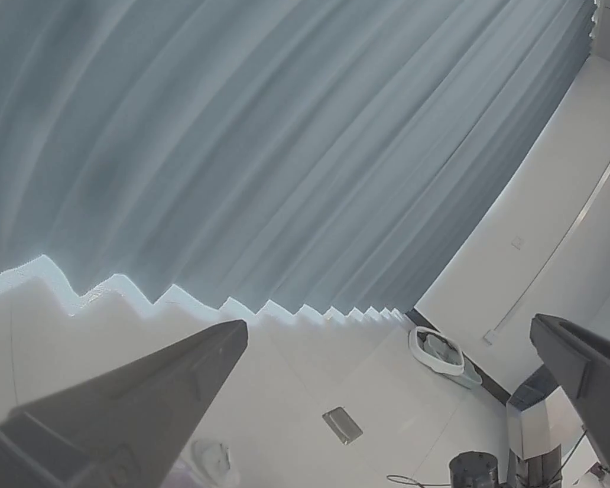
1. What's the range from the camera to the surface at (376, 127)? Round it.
It's 0.89 meters away.
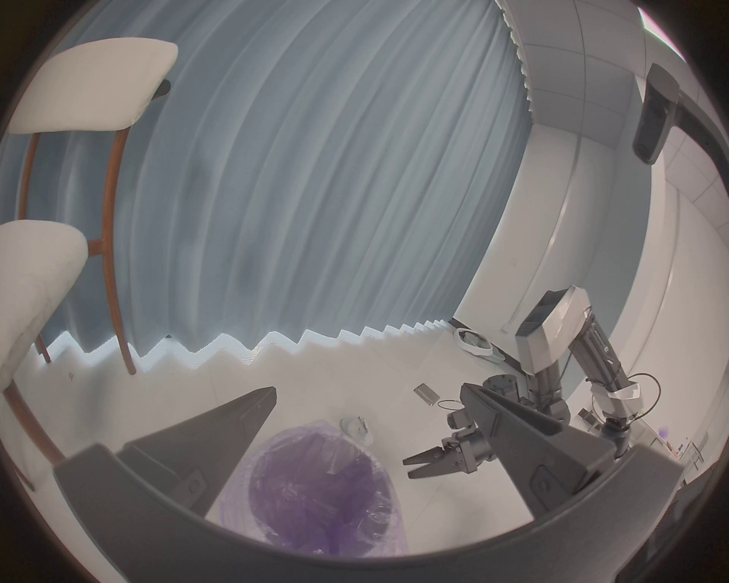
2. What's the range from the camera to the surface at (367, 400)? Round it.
It's 0.72 meters away.
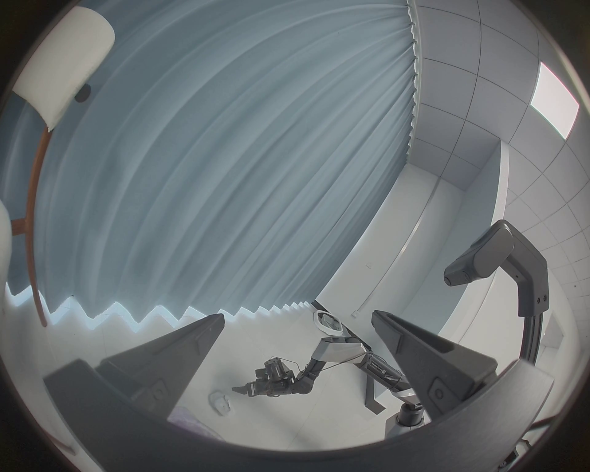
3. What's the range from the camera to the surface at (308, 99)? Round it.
It's 0.57 meters away.
